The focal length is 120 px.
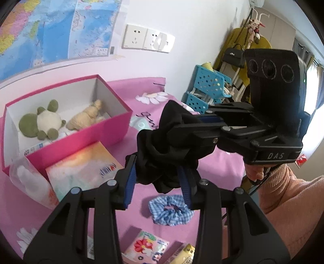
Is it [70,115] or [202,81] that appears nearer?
[70,115]

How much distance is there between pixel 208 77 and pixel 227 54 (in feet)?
1.32

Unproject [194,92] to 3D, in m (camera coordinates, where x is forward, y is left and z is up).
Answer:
(0.844, -0.263, 0.255)

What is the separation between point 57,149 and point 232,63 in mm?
1153

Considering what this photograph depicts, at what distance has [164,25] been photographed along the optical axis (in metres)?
0.36

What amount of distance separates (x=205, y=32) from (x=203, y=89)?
393 millimetres

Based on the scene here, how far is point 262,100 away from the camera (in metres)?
0.11

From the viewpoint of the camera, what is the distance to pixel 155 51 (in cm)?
44.0

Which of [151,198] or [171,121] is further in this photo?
[151,198]

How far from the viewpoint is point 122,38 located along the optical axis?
31.0 cm

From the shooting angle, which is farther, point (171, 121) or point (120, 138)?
point (120, 138)

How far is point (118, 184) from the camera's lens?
74 millimetres

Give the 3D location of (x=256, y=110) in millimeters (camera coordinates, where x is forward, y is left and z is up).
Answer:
(120, -126, 22)

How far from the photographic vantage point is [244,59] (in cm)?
70.3

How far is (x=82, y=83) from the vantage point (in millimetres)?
273

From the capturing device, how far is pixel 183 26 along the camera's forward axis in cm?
42.6

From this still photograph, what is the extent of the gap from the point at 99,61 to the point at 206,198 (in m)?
0.41
